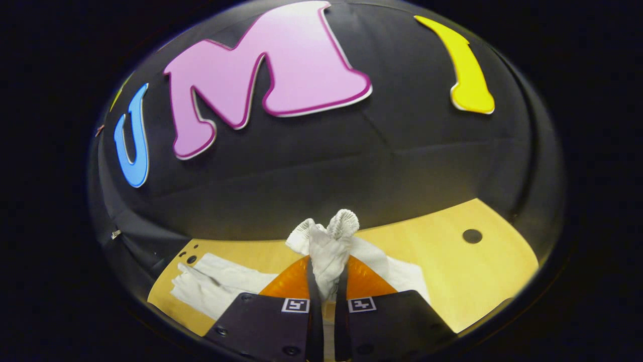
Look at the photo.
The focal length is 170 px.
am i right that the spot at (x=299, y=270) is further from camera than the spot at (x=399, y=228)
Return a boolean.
False

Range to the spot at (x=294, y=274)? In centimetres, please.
Roughly 9 cm

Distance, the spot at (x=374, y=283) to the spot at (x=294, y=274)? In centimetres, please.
Roughly 5 cm

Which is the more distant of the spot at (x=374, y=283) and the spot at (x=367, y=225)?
The spot at (x=367, y=225)

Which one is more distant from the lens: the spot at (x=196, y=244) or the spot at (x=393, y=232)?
The spot at (x=196, y=244)

